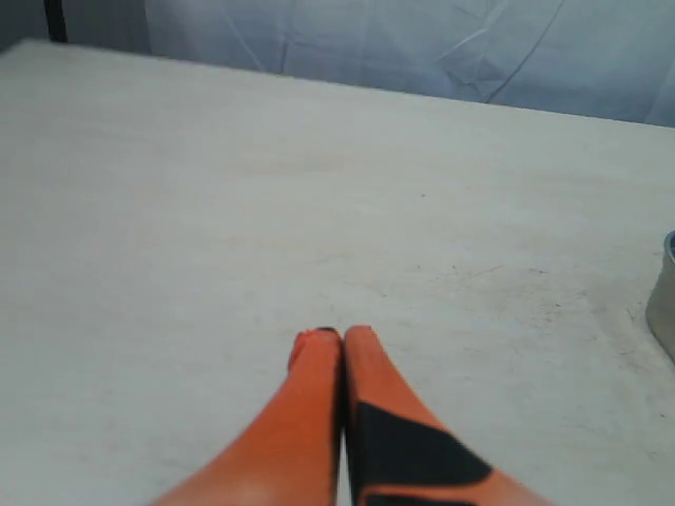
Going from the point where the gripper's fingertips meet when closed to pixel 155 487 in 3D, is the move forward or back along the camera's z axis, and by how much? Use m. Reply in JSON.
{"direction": "forward", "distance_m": 0.128}

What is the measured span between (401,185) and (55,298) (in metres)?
0.30

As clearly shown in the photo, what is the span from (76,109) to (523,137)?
0.48m

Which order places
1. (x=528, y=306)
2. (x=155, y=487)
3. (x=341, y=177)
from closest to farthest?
1. (x=155, y=487)
2. (x=528, y=306)
3. (x=341, y=177)

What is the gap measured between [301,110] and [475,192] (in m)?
0.22

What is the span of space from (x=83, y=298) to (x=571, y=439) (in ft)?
0.99

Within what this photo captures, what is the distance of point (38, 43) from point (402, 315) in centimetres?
58.8

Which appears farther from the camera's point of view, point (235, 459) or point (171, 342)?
point (171, 342)

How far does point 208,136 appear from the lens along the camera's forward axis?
514mm

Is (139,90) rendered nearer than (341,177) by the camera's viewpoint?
No

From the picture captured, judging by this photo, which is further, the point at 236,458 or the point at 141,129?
the point at 141,129

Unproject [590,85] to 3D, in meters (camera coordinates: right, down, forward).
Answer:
(0.340, -0.192, 0.701)

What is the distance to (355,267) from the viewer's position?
1.263 feet

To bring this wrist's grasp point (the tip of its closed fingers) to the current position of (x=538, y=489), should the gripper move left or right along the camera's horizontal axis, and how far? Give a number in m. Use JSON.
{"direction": "right", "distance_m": 0.101}

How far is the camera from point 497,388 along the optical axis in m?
0.31

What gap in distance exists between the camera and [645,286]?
1.317 ft

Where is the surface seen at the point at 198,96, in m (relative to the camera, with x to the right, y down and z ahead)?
(-0.153, -0.149, 0.582)

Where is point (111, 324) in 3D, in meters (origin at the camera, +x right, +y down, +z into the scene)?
(-0.137, 0.058, 0.320)

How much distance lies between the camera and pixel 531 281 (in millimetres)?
393

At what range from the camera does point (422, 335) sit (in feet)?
1.11

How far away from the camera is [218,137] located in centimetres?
51.5

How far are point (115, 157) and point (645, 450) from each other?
0.45 meters

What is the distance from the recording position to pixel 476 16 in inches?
25.95

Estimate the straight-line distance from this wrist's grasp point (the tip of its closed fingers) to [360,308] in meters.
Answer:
0.23

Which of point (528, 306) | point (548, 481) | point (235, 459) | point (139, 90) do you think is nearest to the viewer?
point (235, 459)

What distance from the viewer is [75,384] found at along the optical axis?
0.28 metres

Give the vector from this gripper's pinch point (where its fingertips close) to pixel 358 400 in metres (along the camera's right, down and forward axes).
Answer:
(0.002, -0.004, -0.034)
